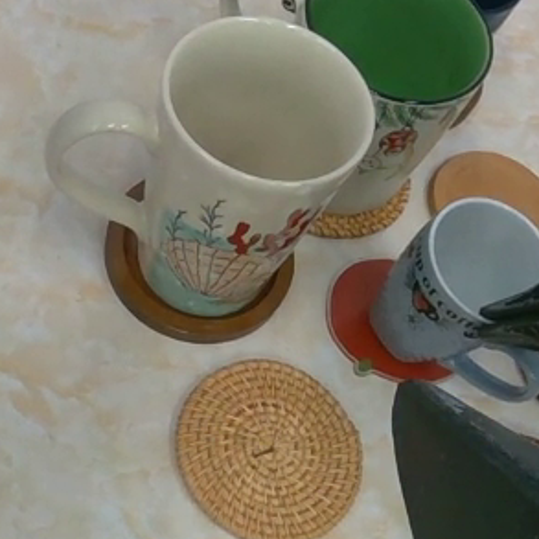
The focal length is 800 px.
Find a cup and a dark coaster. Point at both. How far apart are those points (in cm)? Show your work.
Cup: pixel (256, 133), depth ≈ 40.0 cm
Dark coaster: pixel (203, 330), depth ≈ 43.4 cm
Offset in the image plane ≈ 10.4 cm
Depth offset = 43.4 - 40.0 = 3.4 cm
Distance = √(offset in the image plane² + depth offset²) = √(10.4² + 3.4²) = 10.9 cm
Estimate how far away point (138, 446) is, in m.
0.409
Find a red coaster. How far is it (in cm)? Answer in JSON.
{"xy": [359, 280], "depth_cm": 47.4}
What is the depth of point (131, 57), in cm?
52.6
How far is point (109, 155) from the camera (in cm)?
48.6
